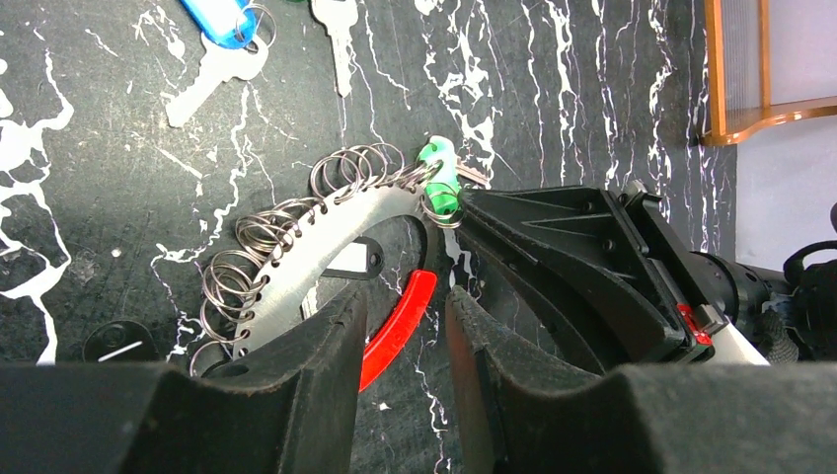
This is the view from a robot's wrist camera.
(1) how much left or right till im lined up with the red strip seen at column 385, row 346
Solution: For the red strip seen at column 385, row 346: 1.1 centimeters left.
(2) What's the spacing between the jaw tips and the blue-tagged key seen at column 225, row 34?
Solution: roughly 12.6 centimeters
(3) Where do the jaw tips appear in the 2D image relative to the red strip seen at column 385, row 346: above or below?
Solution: In the 2D image, the jaw tips are above the red strip seen at column 385, row 346.
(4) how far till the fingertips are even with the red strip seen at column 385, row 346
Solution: Estimated 2.1 centimeters.
